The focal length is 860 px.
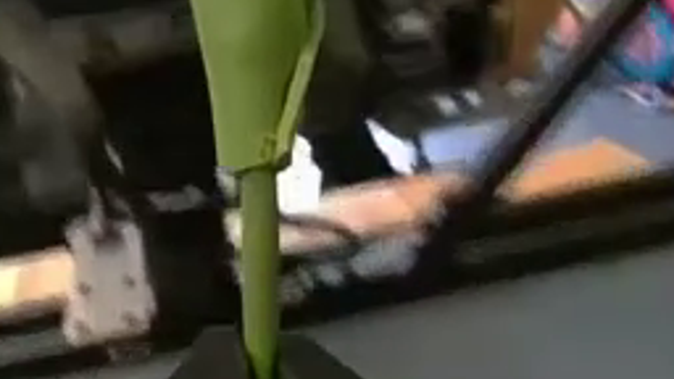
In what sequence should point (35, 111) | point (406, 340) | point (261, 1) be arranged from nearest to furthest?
1. point (261, 1)
2. point (35, 111)
3. point (406, 340)

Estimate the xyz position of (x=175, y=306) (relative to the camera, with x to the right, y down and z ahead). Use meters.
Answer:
(-0.099, 0.071, 0.509)

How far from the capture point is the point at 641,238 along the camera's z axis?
56.8cm

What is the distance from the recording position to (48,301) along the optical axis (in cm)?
55.3

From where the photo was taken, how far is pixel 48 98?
0.584ft

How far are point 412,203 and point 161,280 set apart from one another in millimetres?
182

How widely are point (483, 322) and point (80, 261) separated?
27.8 cm

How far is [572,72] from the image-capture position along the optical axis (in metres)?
0.520

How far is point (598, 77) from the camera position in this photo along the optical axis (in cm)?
52.3

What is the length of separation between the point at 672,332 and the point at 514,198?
0.166 meters

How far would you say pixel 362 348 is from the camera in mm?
493

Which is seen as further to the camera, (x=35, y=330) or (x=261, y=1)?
(x=35, y=330)

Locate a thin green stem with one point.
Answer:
(259, 272)

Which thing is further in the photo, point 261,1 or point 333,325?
point 333,325

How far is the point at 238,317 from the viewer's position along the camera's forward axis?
519 millimetres

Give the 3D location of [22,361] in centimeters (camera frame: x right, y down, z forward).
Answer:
(-19.0, 10.5, 48.9)

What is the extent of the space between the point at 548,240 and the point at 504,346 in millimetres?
104

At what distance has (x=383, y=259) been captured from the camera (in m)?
0.543
